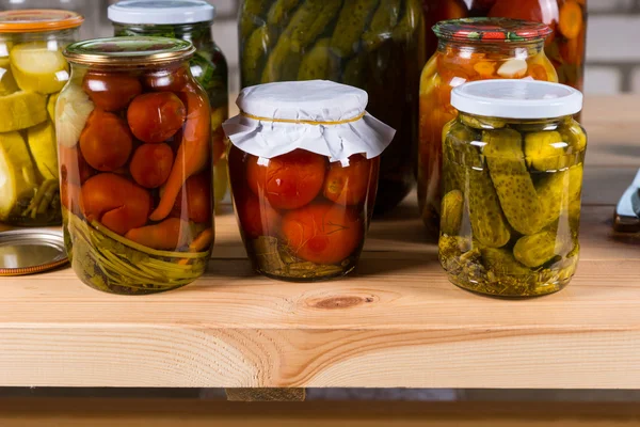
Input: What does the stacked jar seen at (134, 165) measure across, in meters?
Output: 0.098 m.
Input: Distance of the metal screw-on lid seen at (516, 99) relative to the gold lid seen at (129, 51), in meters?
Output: 0.250 m.
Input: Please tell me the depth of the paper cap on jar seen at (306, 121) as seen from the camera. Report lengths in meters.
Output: 0.889 m.
